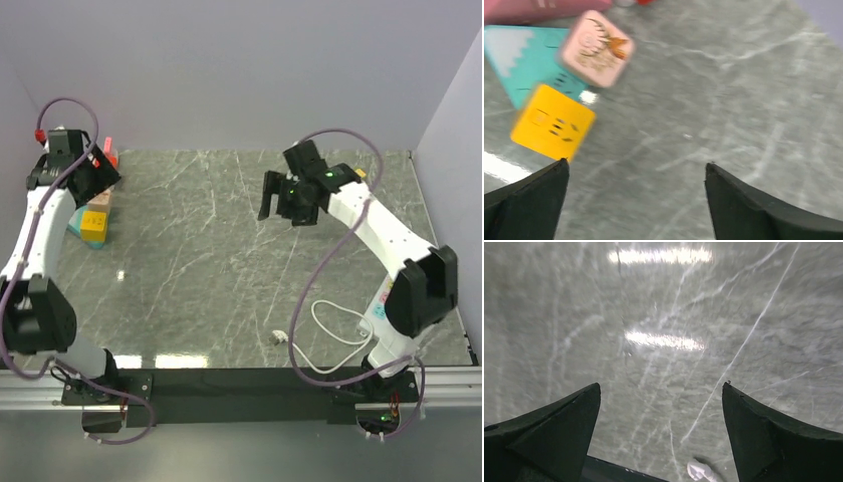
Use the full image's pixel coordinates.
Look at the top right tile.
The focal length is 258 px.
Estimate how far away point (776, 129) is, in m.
0.42
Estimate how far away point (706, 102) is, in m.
0.38
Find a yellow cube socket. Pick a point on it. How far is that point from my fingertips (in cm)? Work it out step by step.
Where the fingertips would meet: at (636, 167), depth ≈ 14.9 cm
Yellow cube socket: at (552, 122), depth ≈ 23.8 cm
Forward = object depth − fingertip depth = 23.8 − 14.9 = 8.9 cm
Right of the fingertips ≈ -8.1 cm
Down from the fingertips ≈ -3.1 cm
Distance = √(forward² + right² + down²) = √(8.9² + (-8.1)² + (-3.1)²) = 12.4 cm
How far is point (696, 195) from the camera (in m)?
0.40
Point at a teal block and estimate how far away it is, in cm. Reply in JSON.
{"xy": [516, 59], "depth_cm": 26.4}
